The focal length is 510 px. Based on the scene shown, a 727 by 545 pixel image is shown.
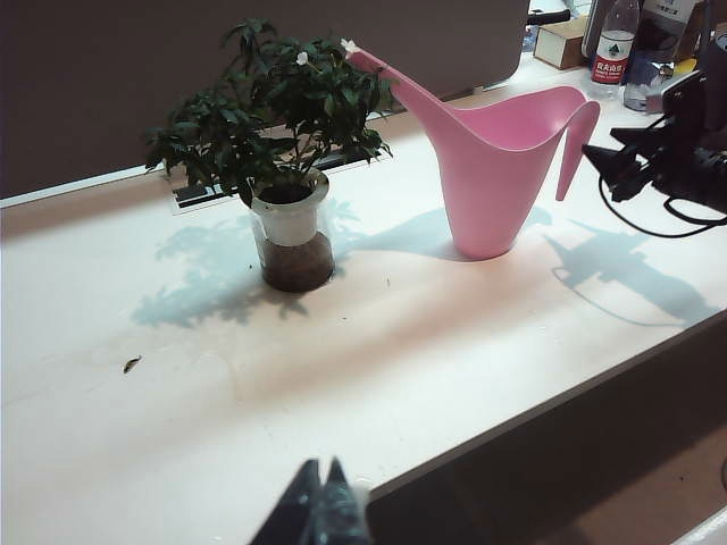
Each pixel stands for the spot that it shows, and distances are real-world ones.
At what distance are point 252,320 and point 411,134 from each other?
22.11 inches

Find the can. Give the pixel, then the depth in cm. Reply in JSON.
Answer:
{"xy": [489, 170], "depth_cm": 61.7}

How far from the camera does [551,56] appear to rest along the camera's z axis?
1299 mm

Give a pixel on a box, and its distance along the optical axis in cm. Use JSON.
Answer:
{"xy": [562, 39], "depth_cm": 124.7}

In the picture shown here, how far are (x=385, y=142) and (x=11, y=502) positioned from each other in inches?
31.60

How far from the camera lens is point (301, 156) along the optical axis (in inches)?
24.27

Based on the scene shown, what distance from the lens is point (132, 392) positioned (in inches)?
22.90

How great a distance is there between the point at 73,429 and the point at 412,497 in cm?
81.0

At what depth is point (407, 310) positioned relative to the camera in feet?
2.208

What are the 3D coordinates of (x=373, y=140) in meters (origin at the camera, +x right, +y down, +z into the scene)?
(0.000, -0.161, 0.621)

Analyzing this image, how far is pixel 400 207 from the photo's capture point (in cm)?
84.9

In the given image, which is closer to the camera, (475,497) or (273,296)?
(273,296)

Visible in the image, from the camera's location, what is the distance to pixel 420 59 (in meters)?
1.039

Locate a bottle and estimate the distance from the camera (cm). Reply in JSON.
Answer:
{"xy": [613, 47], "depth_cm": 107.1}

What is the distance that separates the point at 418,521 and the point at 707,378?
2.892 ft

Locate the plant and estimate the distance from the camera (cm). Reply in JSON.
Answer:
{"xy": [274, 114], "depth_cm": 52.4}

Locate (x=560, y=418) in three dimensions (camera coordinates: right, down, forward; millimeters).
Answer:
(474, 366, 1310)

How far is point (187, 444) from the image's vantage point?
0.533 m

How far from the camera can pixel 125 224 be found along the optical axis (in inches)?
32.37

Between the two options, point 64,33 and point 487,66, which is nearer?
point 64,33
